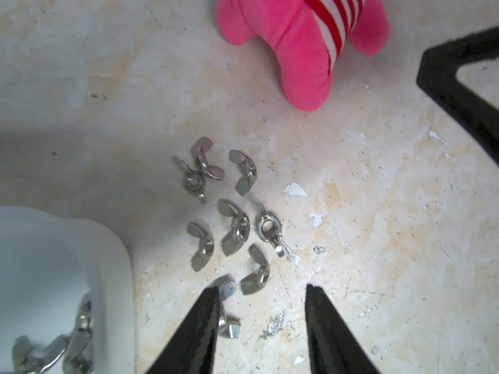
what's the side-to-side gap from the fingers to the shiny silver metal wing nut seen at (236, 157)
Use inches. left: 1.0
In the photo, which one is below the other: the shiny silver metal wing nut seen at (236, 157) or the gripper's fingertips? the gripper's fingertips
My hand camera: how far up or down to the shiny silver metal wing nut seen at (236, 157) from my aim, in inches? up: 0.3
